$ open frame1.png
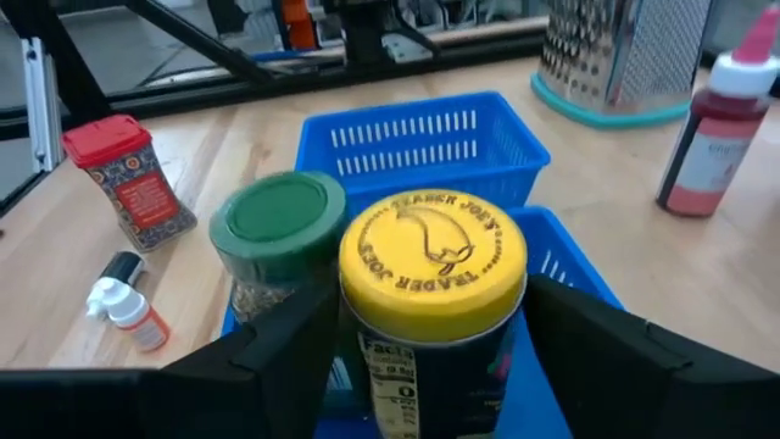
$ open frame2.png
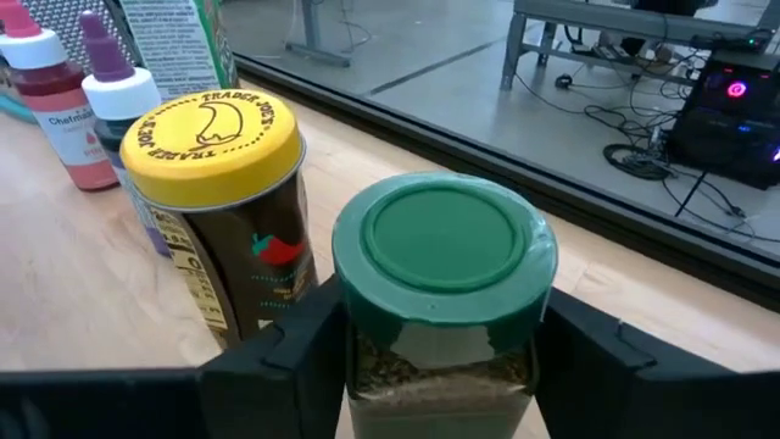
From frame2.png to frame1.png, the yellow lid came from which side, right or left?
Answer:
Left.
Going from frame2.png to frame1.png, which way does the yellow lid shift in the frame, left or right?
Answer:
Right.
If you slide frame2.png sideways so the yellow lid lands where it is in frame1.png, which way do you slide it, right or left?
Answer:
Right.
